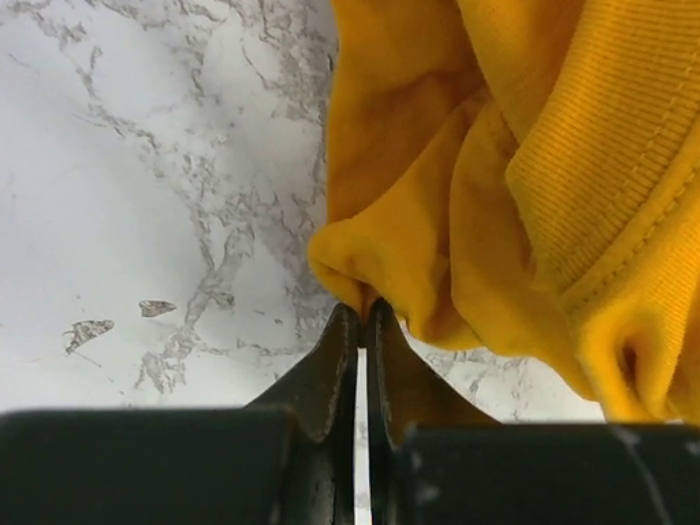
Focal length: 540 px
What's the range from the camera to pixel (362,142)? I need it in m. Roughly 0.13 meters.
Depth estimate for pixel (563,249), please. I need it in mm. Pixel (563,249) sits about 89 millimeters away.
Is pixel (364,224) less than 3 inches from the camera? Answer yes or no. No
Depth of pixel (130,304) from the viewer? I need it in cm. Approximately 15 centimeters.
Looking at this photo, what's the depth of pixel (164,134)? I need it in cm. About 13 centimeters.
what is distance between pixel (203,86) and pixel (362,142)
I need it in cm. It's about 4 centimeters.
